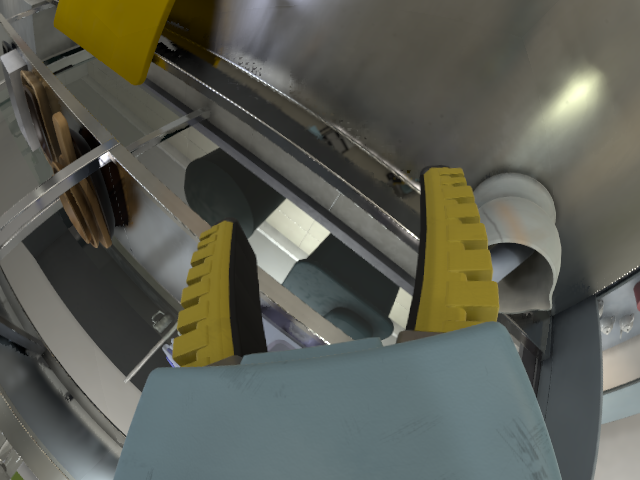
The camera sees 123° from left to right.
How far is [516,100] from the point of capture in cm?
30.1

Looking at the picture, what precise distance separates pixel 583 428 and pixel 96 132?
0.78m

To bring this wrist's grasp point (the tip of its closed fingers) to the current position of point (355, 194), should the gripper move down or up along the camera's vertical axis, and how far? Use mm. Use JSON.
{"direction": "up", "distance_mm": 55}

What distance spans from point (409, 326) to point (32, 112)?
0.80 metres

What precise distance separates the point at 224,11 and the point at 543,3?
1.670ft

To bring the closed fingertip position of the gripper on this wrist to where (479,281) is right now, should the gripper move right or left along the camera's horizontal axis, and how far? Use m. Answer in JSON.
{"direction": "right", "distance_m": 0.034}

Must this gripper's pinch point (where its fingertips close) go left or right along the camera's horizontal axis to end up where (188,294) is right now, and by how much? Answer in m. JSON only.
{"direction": "left", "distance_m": 0.052}

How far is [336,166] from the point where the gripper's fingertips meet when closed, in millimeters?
302

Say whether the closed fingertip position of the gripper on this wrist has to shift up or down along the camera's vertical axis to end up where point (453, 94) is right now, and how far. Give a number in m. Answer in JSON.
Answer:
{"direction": "up", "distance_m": 0.188}

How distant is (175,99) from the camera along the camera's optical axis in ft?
2.77

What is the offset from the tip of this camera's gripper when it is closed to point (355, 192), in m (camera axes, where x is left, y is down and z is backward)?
(-0.045, -0.058, -0.277)

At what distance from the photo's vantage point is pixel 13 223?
0.675 ft

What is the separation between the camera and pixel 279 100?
1.541 feet

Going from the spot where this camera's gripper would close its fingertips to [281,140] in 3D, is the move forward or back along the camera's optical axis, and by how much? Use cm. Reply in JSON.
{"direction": "forward", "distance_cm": 28.6}

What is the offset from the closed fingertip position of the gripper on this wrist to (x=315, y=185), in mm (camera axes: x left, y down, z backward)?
(17, -136, -648)

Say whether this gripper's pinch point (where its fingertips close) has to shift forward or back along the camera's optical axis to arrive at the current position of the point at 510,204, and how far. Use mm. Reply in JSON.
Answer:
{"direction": "forward", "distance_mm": 167}

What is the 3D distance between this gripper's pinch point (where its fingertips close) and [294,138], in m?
0.32

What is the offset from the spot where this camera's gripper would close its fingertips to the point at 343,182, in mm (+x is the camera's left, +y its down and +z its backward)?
(-28, -72, -277)

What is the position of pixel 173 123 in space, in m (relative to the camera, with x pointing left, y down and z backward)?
(0.407, -0.324, -0.720)

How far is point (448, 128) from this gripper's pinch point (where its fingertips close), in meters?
0.33
